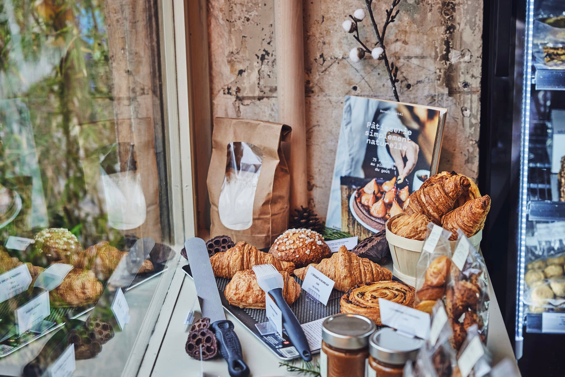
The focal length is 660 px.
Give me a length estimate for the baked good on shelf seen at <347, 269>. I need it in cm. Roughly 15.0 cm.
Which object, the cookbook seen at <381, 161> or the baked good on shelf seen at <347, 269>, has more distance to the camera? It would be the cookbook.
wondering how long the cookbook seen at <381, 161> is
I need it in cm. 27.1 cm.
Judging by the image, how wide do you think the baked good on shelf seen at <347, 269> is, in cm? It measures about 6.5 cm.
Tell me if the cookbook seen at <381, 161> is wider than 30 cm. No
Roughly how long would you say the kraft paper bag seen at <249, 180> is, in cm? It's about 23.7 cm long.
